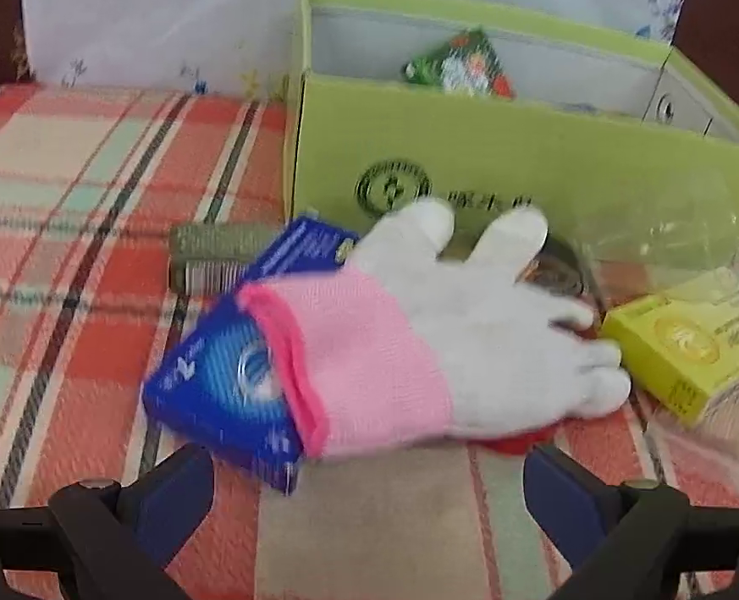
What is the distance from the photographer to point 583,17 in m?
0.403

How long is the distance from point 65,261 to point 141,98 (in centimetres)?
18.1

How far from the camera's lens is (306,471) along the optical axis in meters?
0.220

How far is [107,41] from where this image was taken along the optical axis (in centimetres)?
40.2

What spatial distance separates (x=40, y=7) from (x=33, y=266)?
237 mm

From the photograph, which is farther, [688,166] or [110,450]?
[688,166]

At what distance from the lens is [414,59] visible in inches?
14.78

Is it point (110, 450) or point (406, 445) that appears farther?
point (406, 445)

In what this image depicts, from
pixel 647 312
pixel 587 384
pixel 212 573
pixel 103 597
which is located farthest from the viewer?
pixel 647 312

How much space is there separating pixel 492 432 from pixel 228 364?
9.3cm

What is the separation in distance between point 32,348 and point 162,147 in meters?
0.166

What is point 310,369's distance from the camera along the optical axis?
0.630 ft

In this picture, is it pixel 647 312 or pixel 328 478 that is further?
pixel 647 312

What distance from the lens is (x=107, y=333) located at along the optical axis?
9.79 inches

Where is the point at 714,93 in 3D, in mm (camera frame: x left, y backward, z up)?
(-233, -363, 139)

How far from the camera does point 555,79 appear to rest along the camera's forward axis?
1.381 feet

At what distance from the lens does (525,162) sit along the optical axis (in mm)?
290

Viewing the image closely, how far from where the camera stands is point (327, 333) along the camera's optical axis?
0.662ft

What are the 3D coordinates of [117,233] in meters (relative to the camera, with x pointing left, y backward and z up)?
(0.125, -0.293, 0.033)

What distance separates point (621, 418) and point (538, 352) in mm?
66

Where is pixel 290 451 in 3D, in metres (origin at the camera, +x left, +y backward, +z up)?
(0.023, -0.183, -0.045)

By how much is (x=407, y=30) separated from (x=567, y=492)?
348 mm

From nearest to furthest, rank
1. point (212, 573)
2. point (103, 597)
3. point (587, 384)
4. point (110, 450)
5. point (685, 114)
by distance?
1. point (103, 597)
2. point (212, 573)
3. point (110, 450)
4. point (587, 384)
5. point (685, 114)
